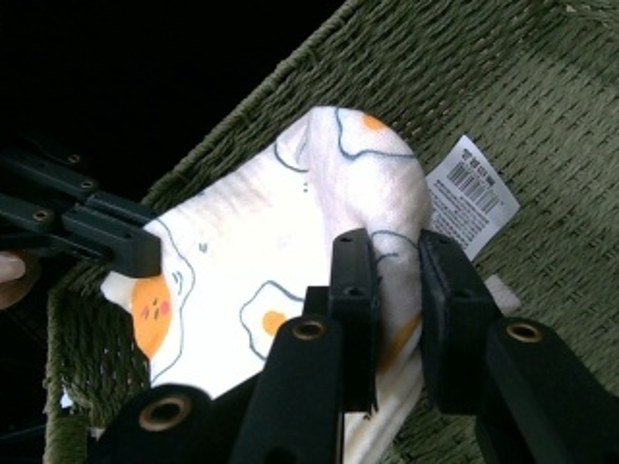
further back: point 117,366 or the cloth @ 252,261 = Point 117,366
point 457,122 camera depth = 295 millimeters
distance from the cloth @ 252,261 to point 82,279 = 164 millimeters
line length point 24,174 to point 169,176 = 69 millimeters
d(point 117,366, point 457,122) = 277 millimeters
point-to-point distance point 236,227–point 542,240 = 167 millimeters
